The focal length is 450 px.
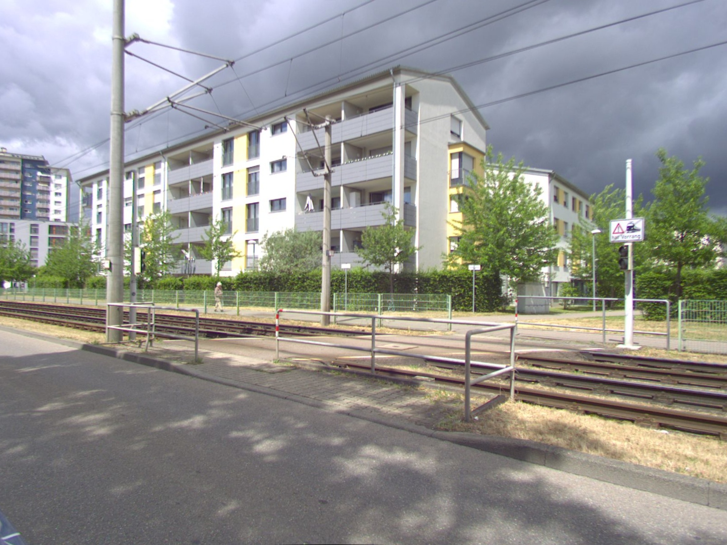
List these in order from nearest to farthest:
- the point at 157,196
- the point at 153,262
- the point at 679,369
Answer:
the point at 679,369 → the point at 153,262 → the point at 157,196

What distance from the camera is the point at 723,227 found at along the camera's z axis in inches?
663

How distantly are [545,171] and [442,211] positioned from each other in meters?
13.8

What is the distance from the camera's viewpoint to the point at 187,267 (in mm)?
39198

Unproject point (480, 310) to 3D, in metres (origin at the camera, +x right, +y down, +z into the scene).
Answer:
(6.04, 1.94, 24.04)

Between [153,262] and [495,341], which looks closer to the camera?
[495,341]

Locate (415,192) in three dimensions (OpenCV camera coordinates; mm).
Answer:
(3101, -4713, 27743)

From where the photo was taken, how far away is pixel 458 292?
2364 cm

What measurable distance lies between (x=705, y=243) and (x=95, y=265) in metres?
47.8

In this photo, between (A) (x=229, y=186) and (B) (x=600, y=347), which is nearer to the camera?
(B) (x=600, y=347)

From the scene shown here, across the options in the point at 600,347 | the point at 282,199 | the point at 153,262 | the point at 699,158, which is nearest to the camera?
the point at 600,347

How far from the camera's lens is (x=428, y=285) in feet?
75.6

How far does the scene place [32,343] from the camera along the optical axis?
10826 millimetres

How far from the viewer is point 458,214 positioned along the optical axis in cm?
3023

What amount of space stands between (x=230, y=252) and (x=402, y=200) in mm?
11921

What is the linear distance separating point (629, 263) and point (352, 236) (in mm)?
19841

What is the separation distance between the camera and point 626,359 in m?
9.70

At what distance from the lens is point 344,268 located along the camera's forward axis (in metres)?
22.7

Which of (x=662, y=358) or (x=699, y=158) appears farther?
(x=699, y=158)

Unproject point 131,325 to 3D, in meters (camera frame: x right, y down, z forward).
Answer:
(-5.51, 1.23, 10.42)

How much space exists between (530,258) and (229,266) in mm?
22653

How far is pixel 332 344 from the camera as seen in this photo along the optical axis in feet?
34.7

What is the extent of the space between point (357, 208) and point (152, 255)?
59.6 ft
